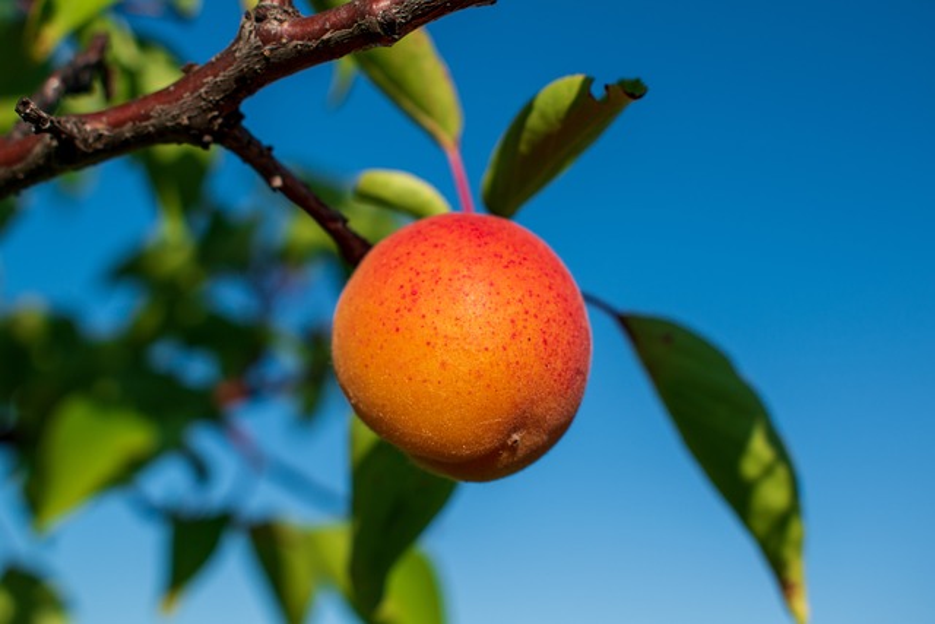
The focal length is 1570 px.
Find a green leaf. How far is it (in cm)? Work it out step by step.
Location: (386, 512)
Endpoints: (371, 613), (395, 447)
Size in pixels = sqrt((395 - 371)**2 + (613 - 447)**2) = 168 px
Actual size ~ 3.3 cm
Distance from the camera = focal length * actual size / size in pixels = 1570 * 3.3 / 168 = 30.8 cm
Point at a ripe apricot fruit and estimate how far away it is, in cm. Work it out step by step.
Location: (463, 345)
Endpoints: (396, 231), (531, 462)
Size in pixels = sqrt((531 - 396)**2 + (462 - 231)**2) = 268 px
Actual size ~ 4.4 cm
Distance from the camera = focal length * actual size / size in pixels = 1570 * 4.4 / 268 = 25.8 cm
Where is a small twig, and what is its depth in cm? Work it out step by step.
Location: (295, 192)
Endpoints: (228, 132), (364, 255)
Size in pixels = sqrt((364 - 228)**2 + (255 - 132)**2) = 183 px
Actual size ~ 3.2 cm
Distance from the camera = focal length * actual size / size in pixels = 1570 * 3.2 / 183 = 27.5 cm
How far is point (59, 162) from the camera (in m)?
0.257
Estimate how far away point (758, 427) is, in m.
0.310
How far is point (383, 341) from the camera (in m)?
0.259
